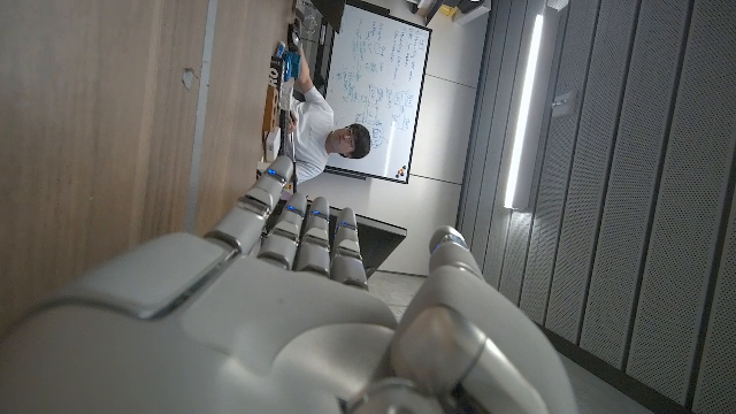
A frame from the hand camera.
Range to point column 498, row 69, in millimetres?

Roughly 2237 mm

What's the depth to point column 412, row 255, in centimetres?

Roughly 246.8 cm

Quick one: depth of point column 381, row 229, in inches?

Roughly 32.4 in

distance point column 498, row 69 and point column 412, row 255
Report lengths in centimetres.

Roughly 171.9 cm

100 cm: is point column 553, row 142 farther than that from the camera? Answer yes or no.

Yes

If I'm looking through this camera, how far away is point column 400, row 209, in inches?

Roughly 94.9 in

